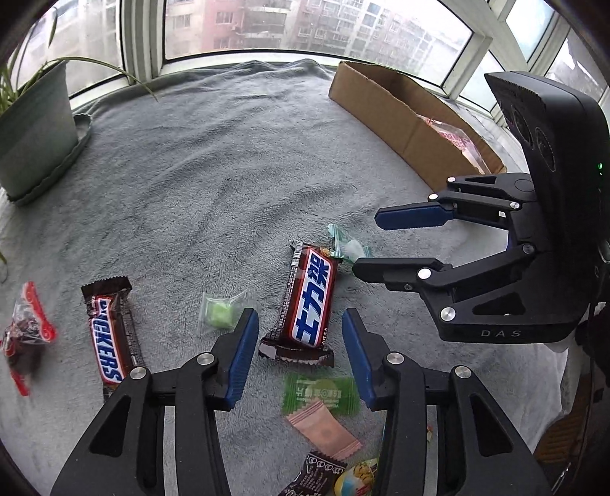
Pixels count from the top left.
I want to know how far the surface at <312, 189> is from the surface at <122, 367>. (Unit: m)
0.181 m

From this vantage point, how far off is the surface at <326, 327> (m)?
0.124 m

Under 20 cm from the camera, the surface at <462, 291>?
yes

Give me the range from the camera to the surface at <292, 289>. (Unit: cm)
12.6 cm

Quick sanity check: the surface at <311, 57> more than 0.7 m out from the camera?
no

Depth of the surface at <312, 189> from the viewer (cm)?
18.5 cm

